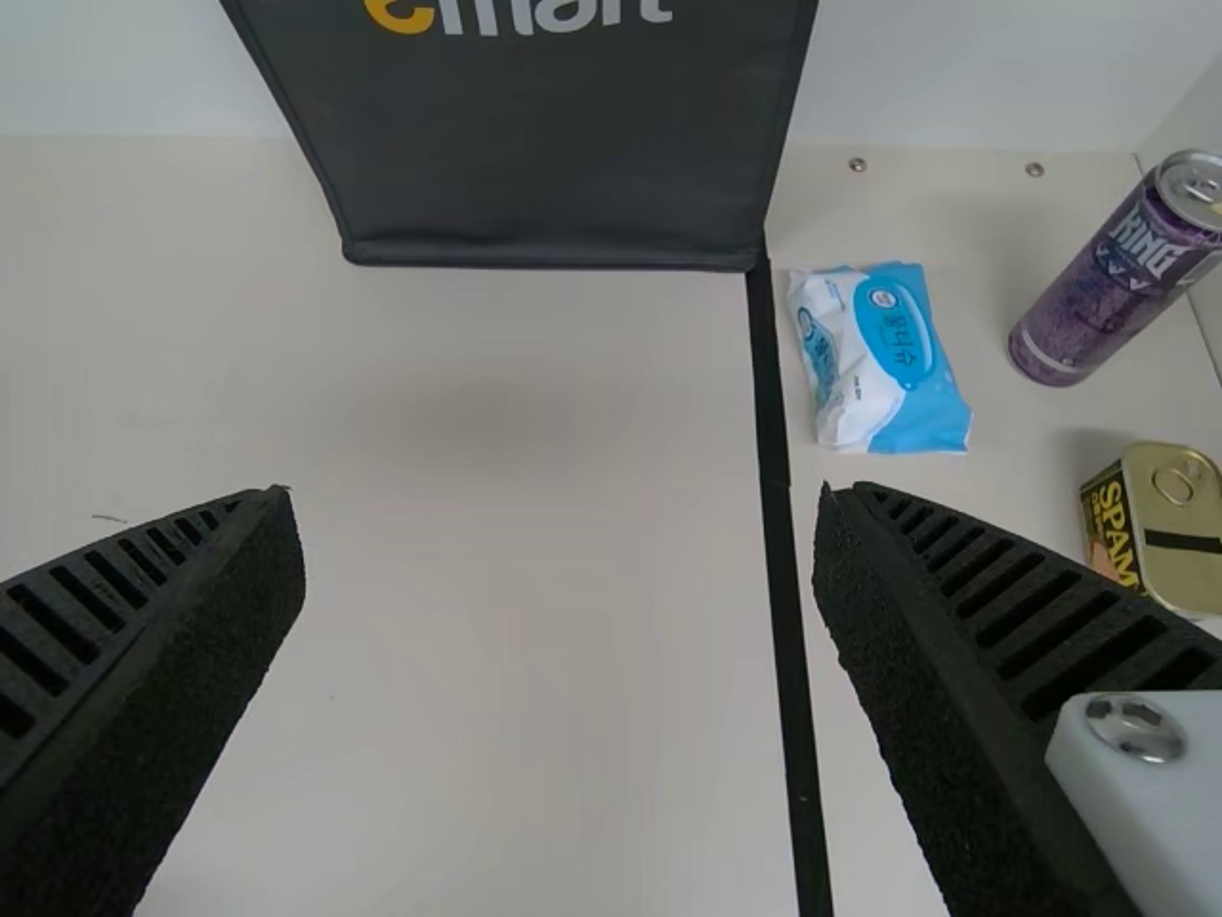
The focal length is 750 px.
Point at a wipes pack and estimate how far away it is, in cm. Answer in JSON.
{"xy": [883, 362], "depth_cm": 44.2}
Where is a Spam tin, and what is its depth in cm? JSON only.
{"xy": [1159, 526], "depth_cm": 41.4}
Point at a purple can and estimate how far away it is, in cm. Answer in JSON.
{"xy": [1127, 268], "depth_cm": 40.5}
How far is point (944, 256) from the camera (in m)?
0.549
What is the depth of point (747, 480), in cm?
47.0
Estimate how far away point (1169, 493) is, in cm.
42.2
